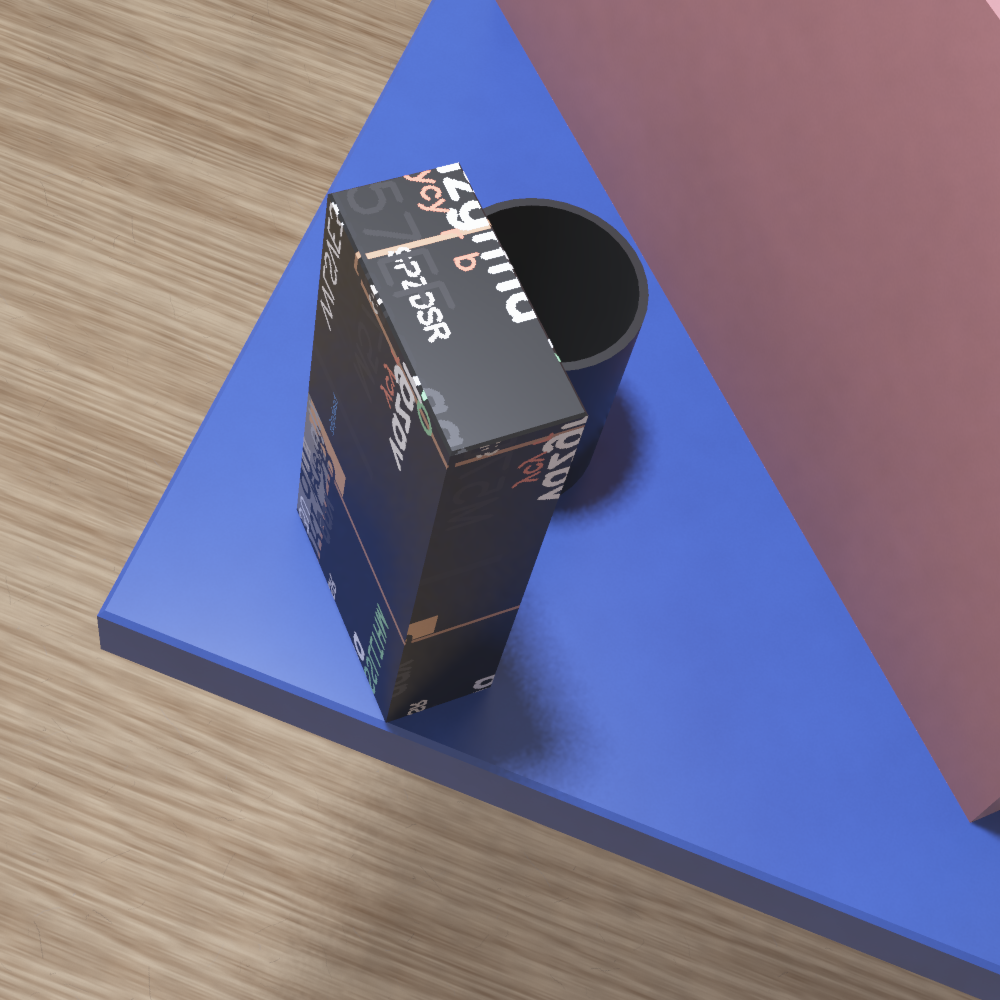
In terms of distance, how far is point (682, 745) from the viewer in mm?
574

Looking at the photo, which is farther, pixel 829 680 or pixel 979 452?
pixel 829 680

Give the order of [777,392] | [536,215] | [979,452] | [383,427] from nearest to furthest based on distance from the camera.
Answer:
[383,427] < [979,452] < [536,215] < [777,392]

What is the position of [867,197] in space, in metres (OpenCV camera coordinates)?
(0.109, -0.090, 0.522)

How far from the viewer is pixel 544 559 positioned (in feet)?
1.970

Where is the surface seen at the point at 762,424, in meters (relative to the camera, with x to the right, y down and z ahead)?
(0.093, -0.027, 0.624)

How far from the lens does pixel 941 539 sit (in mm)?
541

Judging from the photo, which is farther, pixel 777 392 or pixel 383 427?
pixel 777 392

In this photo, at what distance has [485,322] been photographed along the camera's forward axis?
43.7 centimetres

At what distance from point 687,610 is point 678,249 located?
0.136 meters

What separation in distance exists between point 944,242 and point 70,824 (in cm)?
115.6

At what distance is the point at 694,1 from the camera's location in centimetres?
57.9

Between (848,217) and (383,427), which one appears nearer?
(383,427)

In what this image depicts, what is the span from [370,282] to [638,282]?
0.141 m

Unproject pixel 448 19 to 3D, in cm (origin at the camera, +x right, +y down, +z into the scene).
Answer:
(-2.1, -19.6, 71.6)

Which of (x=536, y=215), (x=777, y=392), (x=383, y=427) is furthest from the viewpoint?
(x=777, y=392)

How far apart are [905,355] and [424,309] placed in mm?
168

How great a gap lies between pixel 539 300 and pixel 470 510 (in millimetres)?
177

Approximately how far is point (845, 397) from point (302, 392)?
0.618ft

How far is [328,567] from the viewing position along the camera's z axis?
575 mm

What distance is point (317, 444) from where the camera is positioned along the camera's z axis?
0.540m

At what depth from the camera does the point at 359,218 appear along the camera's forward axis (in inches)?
17.60

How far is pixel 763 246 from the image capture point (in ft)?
1.922
